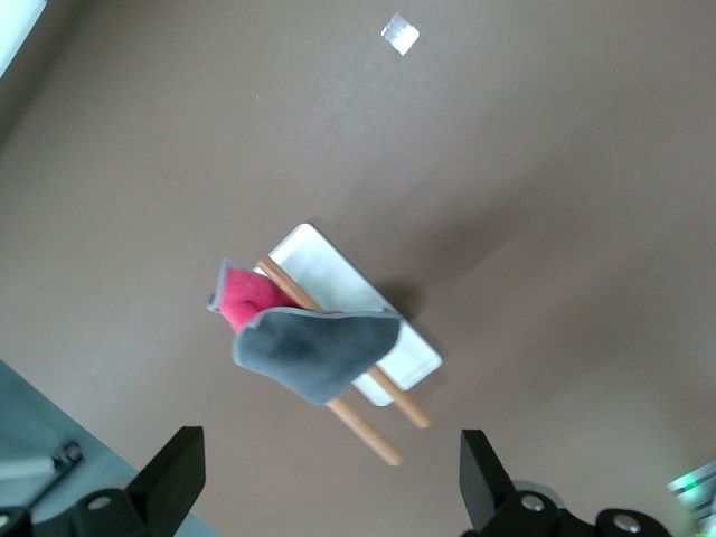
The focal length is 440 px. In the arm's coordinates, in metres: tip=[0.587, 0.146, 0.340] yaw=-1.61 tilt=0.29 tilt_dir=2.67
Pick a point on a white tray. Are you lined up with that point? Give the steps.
White tray: at (304, 254)
Where the gripper would land: (390, 221)
Offset right in the picture: about -0.100 m
Offset up in the picture: about -0.038 m
Picture right, in the arm's axes = (cos(yaw), sin(yaw)) = (cos(-1.61), sin(-1.61)) = (-0.039, -0.999)
Picture up, in the arm's axes = (-sin(yaw), cos(yaw)) = (0.999, -0.039)
Move = offset right * picture right + offset up * picture up = -0.100 * (-0.039, -0.999) + (-0.038) * (0.999, -0.039) = (-0.034, 0.101) m
Goal = tip + move = (0.587, 0.146) + (-0.034, 0.101) = (0.553, 0.247) m
Distance to move = sqrt((-0.034)^2 + 0.101^2) = 0.107 m
Lined up (within 0.02 m)? 0.107 >= 0.02, so no
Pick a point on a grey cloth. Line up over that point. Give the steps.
Grey cloth: at (311, 351)
Where the gripper would land: (390, 221)
Offset right in the picture: about -0.063 m
Offset up in the picture: about -0.088 m
Picture right, in the arm's axes = (cos(yaw), sin(yaw)) = (cos(-1.61), sin(-1.61)) = (-0.039, -0.999)
Picture up, in the arm's axes = (-sin(yaw), cos(yaw)) = (0.999, -0.039)
Move = offset right * picture right + offset up * picture up = -0.063 * (-0.039, -0.999) + (-0.088) * (0.999, -0.039) = (-0.085, 0.066) m
Goal = tip + move = (0.587, 0.146) + (-0.085, 0.066) = (0.502, 0.212) m
Distance to move = sqrt((-0.085)^2 + 0.066^2) = 0.108 m
Lined up to begin with (within 0.02 m)? 0.108 >= 0.02, so no
